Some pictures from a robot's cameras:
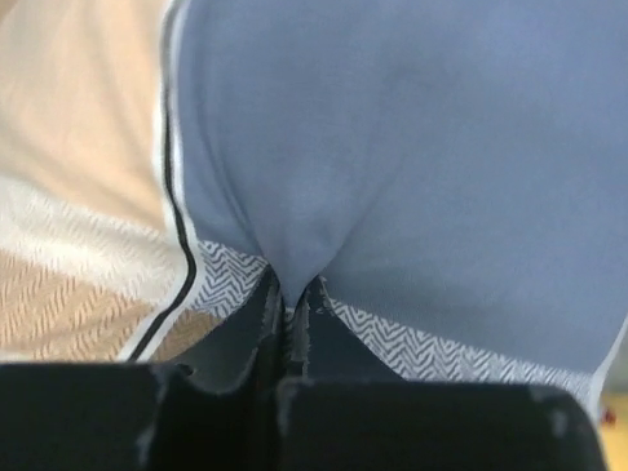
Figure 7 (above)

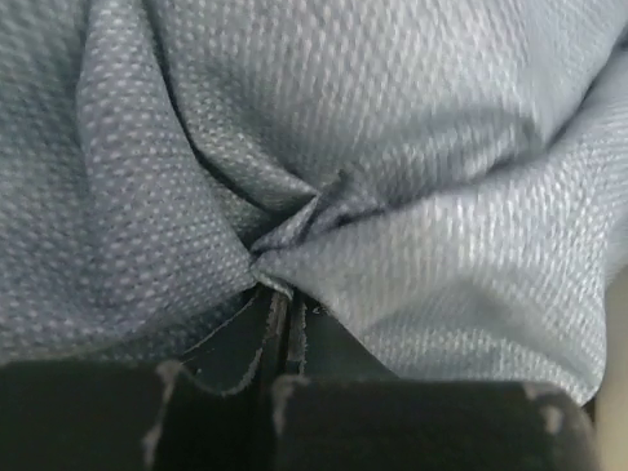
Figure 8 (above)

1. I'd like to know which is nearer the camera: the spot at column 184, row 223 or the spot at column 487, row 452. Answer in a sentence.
The spot at column 487, row 452 is nearer the lens.
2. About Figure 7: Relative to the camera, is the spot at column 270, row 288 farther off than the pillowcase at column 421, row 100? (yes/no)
no
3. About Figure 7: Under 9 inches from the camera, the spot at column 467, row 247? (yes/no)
yes
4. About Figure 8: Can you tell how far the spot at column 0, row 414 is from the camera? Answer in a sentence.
It's about 1.3 inches away.
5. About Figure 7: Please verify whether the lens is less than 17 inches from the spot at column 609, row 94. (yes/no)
yes
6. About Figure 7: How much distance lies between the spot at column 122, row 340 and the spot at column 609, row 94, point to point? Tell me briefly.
Approximately 7.3 inches.
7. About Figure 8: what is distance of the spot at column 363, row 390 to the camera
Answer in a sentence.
That's 1.3 inches.
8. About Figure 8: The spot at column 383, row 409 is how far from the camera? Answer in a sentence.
I'd say 1.3 inches.
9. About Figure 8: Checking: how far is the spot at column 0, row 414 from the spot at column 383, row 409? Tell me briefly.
Around 1.0 inches, point to point.
